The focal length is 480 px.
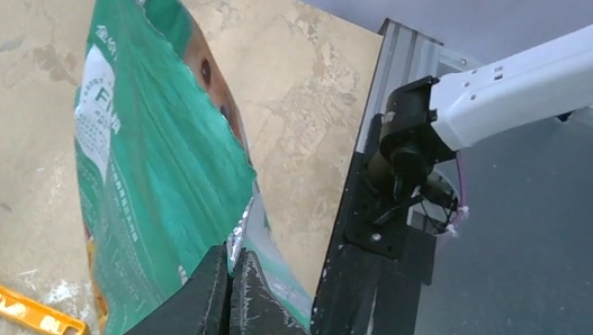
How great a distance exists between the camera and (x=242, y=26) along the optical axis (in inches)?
27.29

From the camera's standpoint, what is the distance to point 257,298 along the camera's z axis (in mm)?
102

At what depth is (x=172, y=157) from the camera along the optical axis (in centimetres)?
15.4

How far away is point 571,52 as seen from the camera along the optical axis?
1.337 ft

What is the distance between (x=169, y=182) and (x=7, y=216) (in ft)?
1.306

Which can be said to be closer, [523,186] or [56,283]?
[56,283]

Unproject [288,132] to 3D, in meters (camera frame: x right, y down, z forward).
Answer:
(-0.011, -0.045, 0.622)

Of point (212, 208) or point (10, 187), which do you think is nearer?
point (212, 208)

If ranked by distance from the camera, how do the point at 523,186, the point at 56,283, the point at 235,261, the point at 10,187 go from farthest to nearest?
the point at 523,186
the point at 10,187
the point at 56,283
the point at 235,261

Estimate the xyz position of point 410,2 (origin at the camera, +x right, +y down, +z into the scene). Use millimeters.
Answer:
(170, -249, 751)

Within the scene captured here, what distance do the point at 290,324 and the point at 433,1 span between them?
0.734 m

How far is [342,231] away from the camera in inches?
22.21

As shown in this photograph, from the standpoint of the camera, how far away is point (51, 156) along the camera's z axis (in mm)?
508

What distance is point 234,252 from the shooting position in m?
0.138

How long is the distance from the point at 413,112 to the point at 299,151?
166 mm

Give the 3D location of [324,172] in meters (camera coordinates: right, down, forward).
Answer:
(0.034, 0.007, 0.608)

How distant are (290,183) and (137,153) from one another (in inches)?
16.74

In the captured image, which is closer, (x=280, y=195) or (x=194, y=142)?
(x=194, y=142)

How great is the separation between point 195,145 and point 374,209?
451 millimetres

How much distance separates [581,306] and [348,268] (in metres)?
0.304

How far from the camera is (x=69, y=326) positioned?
0.418 m

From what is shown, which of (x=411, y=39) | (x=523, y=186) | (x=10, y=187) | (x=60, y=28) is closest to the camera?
(x=10, y=187)

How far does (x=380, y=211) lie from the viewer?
1.900 feet
